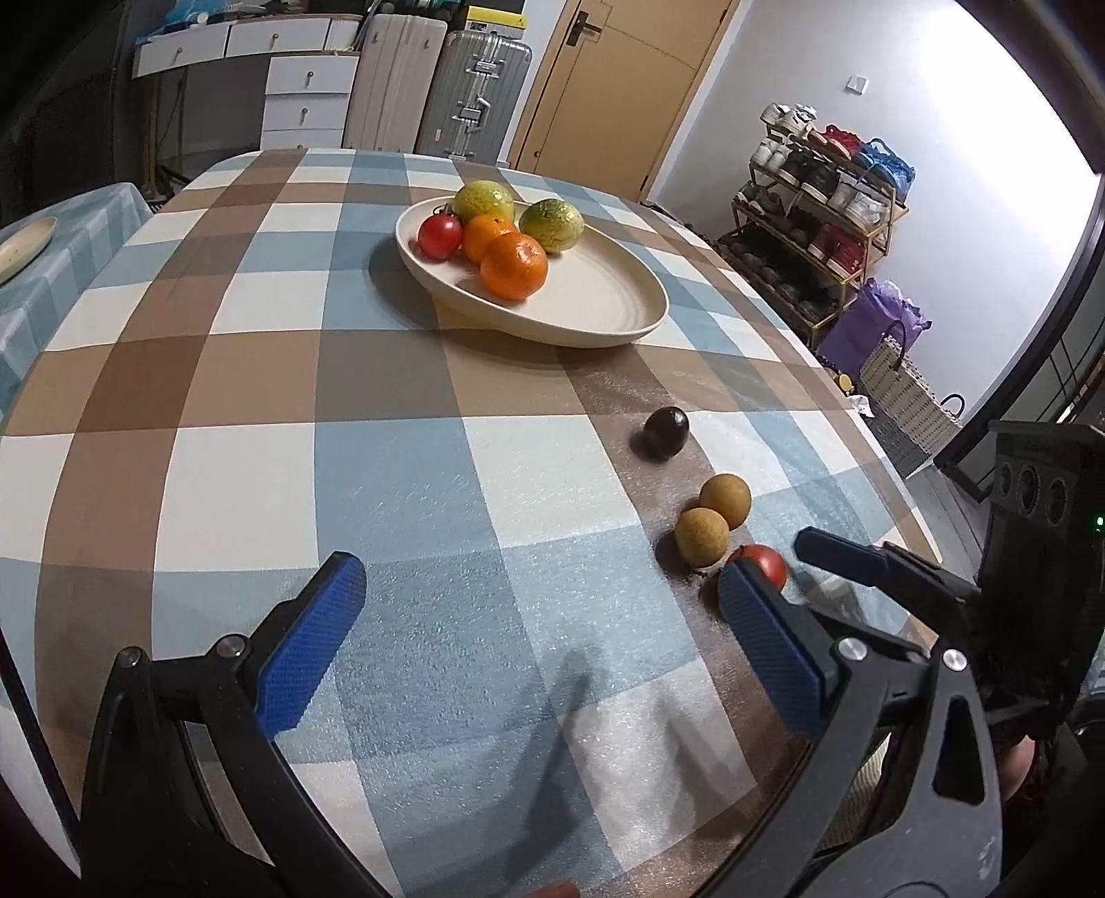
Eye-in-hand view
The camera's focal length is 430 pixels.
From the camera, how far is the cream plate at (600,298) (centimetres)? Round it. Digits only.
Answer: 31
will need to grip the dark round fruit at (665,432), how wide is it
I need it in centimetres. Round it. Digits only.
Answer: 3
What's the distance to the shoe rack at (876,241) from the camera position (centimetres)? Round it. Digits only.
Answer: 111
